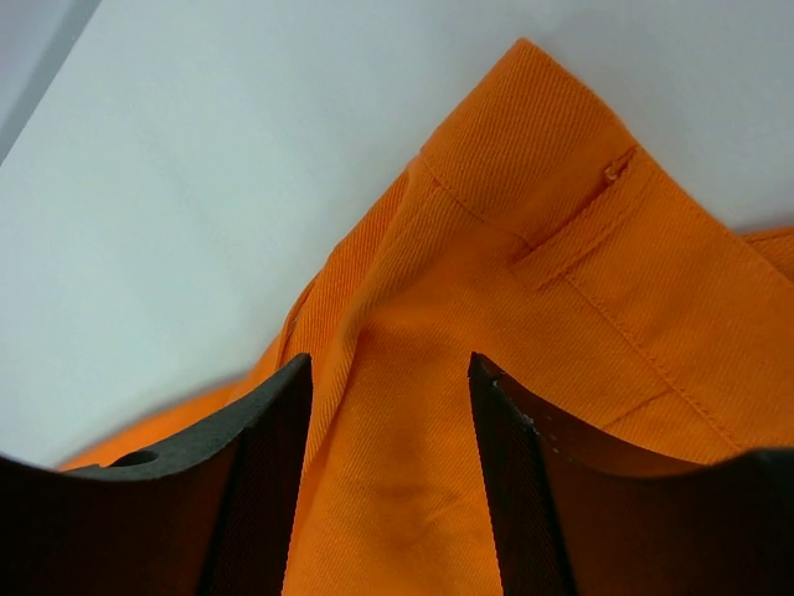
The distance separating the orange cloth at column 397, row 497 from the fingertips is 6.8 cm.
